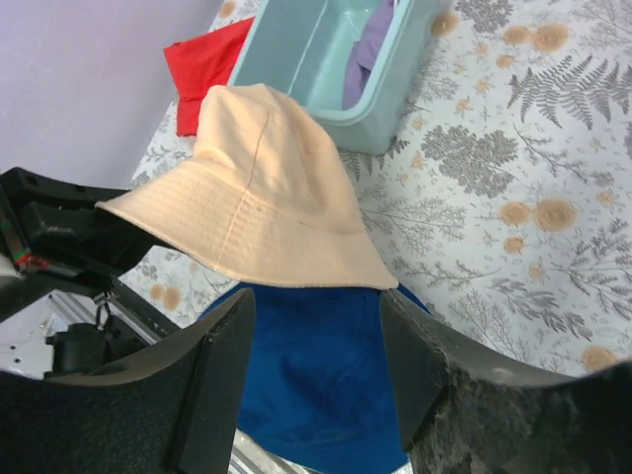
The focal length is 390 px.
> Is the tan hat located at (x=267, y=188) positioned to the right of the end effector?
No.
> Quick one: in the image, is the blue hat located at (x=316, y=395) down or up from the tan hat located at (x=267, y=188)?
Down.
